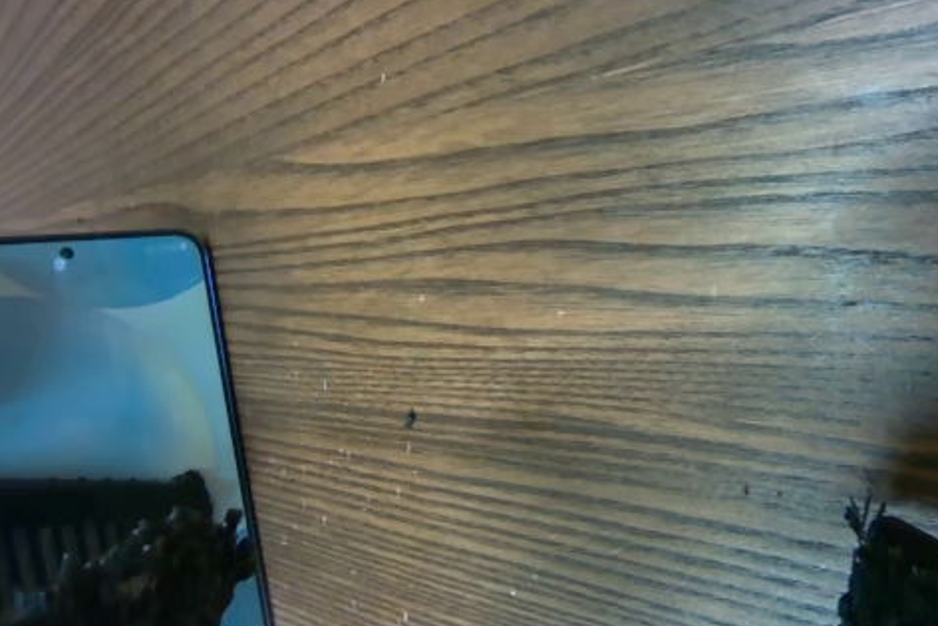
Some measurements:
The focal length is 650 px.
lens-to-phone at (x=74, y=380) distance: 0.186 meters
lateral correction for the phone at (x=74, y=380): Left
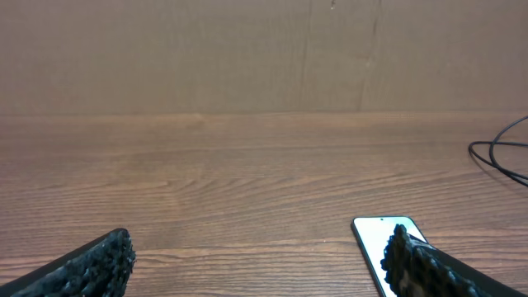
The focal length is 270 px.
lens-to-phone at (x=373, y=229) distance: 0.312 meters
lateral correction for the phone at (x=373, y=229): Right
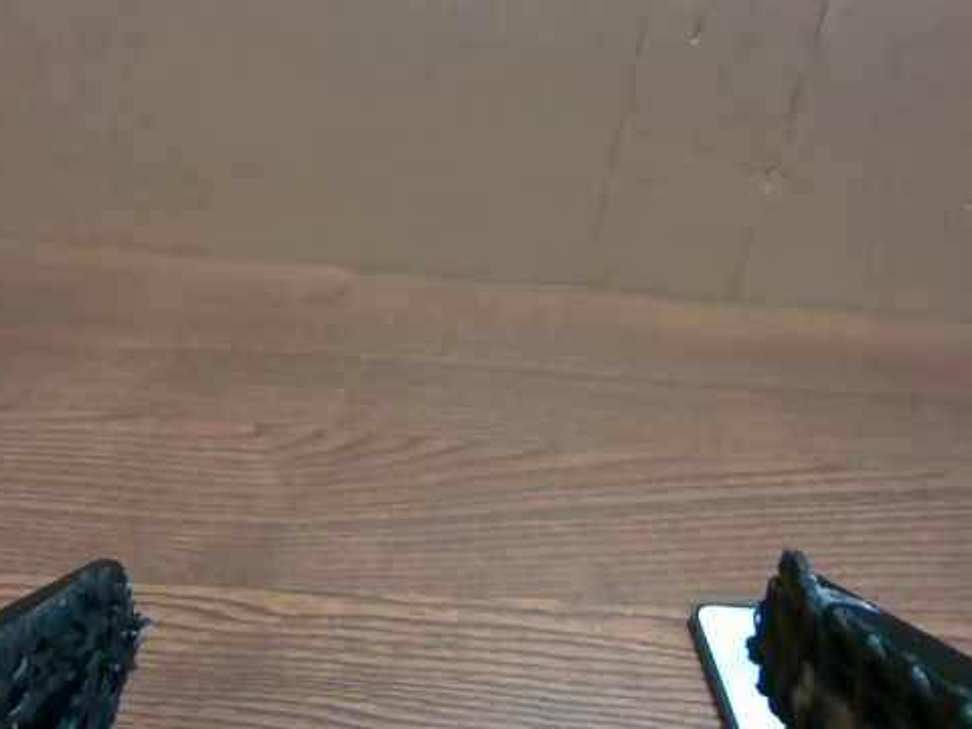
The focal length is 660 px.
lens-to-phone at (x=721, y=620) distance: 0.299 meters
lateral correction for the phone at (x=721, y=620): Right
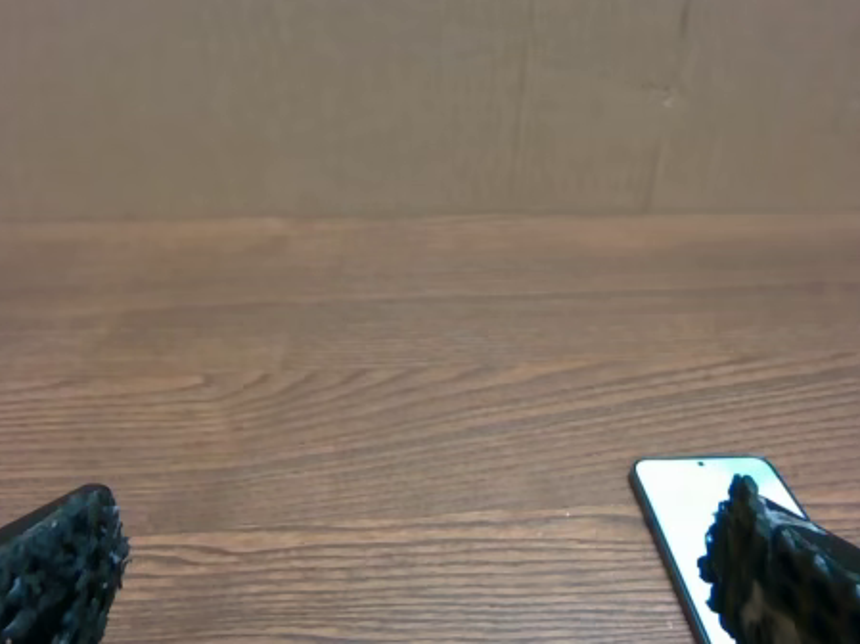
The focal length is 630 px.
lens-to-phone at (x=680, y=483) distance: 0.315 meters
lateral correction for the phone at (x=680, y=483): Right
